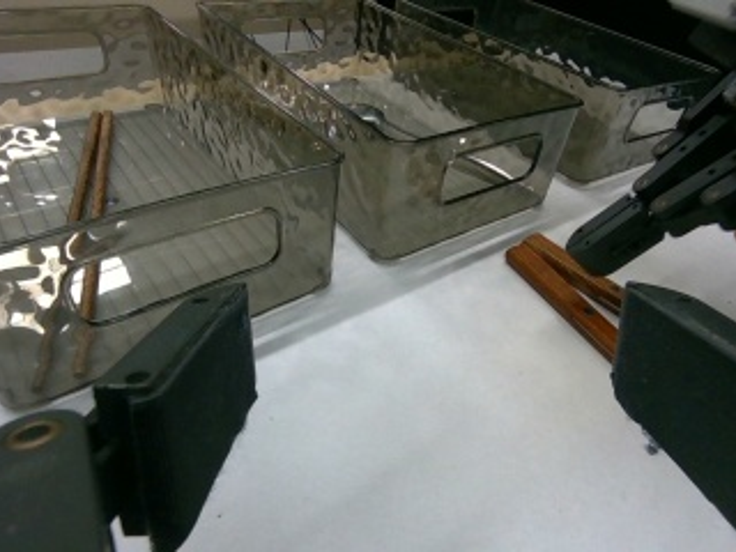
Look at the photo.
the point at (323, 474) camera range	189 mm
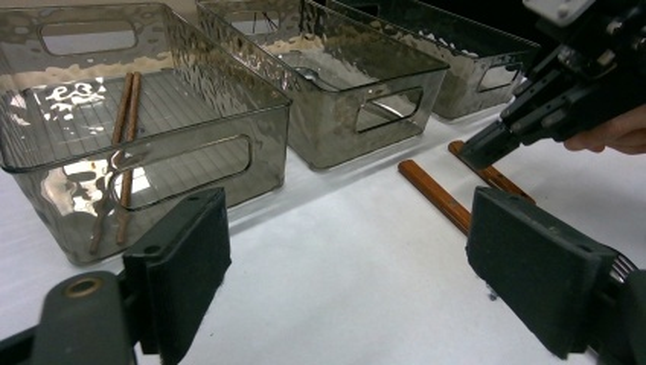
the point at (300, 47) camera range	497 mm
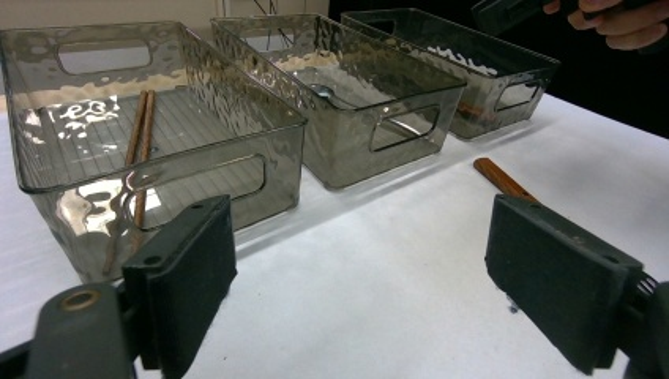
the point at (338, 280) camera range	224 mm
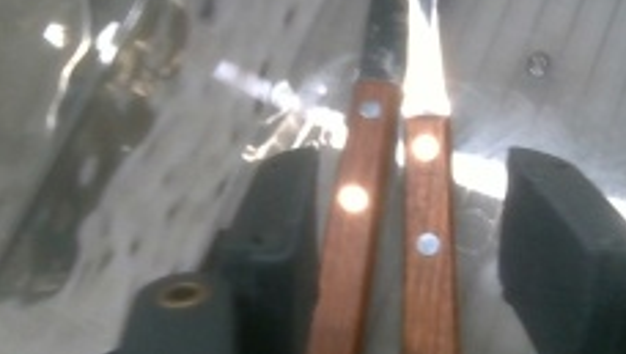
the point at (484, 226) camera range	171 mm
